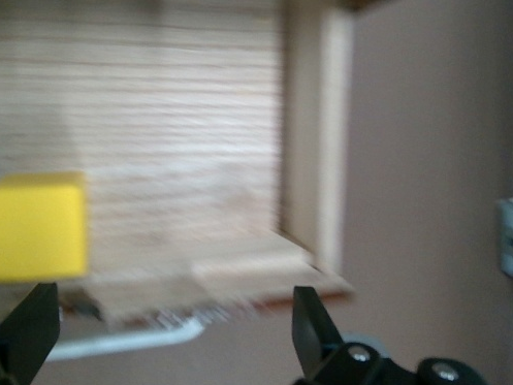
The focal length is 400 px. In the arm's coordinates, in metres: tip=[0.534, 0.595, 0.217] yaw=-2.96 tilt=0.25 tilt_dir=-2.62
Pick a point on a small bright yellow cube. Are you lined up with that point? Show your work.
Small bright yellow cube: at (32, 215)
Going straight down, the gripper lands at: (151, 233)
Offset right in the picture ≈ -0.063 m
Offset up in the picture ≈ 0.028 m
Picture right, in the arm's axes = (cos(yaw), sin(yaw)) = (cos(-2.96), sin(-2.96)) = (-0.984, -0.181)
Picture up, in the arm's axes = (-sin(yaw), cos(yaw)) = (0.181, -0.984)
Move = offset right · picture right + offset up · picture up = -0.063 · (-0.984, -0.181) + 0.028 · (0.181, -0.984) = (0.067, -0.016) m
Goal = tip + move = (0.534, 0.595) + (0.067, -0.016) = (0.601, 0.579) m
Distance to move = √(0.067² + (-0.016)²) = 0.069 m
Lined up (within 0.02 m)? 0.069 ≥ 0.02, so no
